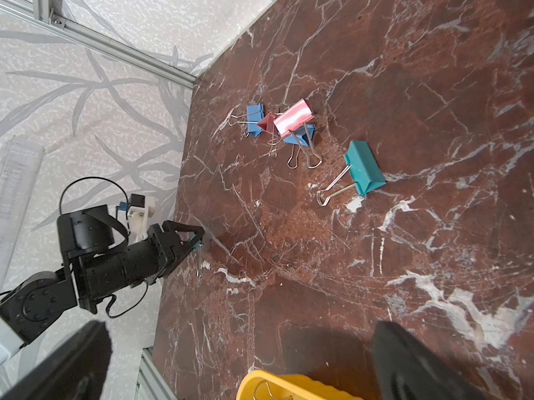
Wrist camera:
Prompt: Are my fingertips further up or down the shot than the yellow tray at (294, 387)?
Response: Up

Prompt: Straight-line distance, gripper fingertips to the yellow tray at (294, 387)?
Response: 7.7 inches

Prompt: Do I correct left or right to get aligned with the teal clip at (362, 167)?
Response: Right

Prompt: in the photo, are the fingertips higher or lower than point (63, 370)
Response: Higher

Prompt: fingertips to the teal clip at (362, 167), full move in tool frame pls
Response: 4.9 inches to the right, 1.3 inches down, 7.6 inches forward

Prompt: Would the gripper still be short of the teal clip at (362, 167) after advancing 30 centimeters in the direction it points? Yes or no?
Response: No

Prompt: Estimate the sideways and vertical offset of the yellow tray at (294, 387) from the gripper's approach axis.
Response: 1.8 inches to the right, 6.9 inches down

